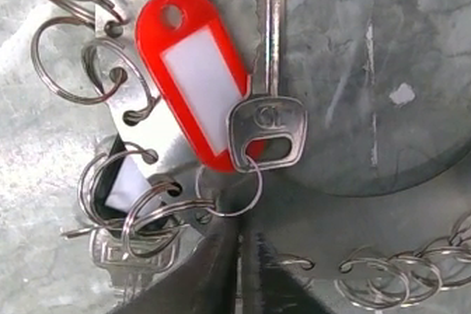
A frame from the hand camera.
Input: Imagine a barrier running down the left edge of the frame. Which would be nearer to it sideways, the red tag located at [184, 42] or the thin silvery key located at [268, 115]?
Output: The red tag.
Input: Which is nearer to bumping into the top border of the picture: the red tag located at [184, 42] or the thin silvery key located at [268, 115]?
Output: The red tag.
Input: After a quarter turn clockwise, is the red tag located at [184, 42] below or above the thin silvery key located at [268, 115]?
Output: Above.
Input: Reading the picture downward from its upper edge, which comes last, the red tag located at [184, 42] or the thin silvery key located at [268, 115]?
Output: The thin silvery key.
